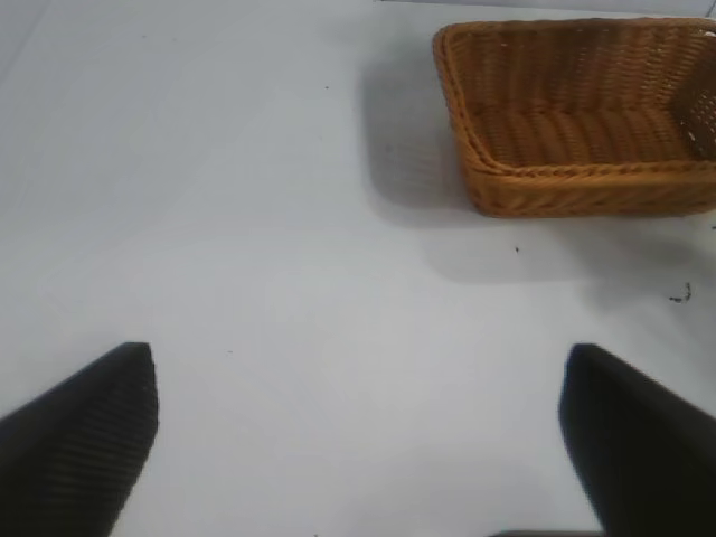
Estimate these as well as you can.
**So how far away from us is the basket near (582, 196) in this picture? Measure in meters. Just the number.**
0.400

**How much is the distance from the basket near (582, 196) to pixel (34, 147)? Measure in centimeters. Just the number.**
41.6

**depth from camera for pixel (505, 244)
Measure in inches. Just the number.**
16.5

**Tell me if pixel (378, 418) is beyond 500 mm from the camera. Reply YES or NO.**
NO.

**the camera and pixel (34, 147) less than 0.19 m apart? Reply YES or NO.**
NO.

